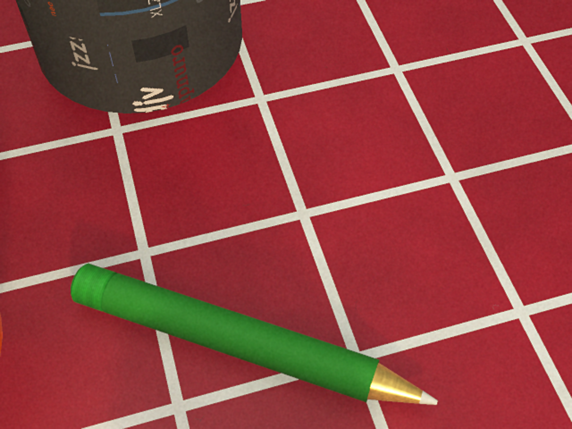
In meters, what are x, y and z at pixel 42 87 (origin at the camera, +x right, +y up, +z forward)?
(-0.088, 0.046, 0.280)

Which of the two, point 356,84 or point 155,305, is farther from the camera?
point 356,84

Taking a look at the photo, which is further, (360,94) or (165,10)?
(360,94)

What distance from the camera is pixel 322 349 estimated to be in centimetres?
21.0

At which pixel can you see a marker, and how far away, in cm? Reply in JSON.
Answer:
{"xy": [242, 337], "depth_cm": 21.3}

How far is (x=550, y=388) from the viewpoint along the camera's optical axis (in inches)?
8.52

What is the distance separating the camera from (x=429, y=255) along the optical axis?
24.1 centimetres

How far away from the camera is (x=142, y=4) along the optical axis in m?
0.228

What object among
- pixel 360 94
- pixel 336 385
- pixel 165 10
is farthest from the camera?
pixel 360 94

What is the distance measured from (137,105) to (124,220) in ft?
0.135

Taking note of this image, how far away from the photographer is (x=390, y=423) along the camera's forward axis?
0.692 ft

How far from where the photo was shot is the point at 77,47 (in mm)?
243

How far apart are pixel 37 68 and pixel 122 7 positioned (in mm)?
73

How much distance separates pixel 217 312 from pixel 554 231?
110 millimetres

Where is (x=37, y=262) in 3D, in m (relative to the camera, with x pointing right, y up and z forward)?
(-0.077, -0.015, 0.239)

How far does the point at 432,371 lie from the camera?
0.719ft

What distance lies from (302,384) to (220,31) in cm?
11.9

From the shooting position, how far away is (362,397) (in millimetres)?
207
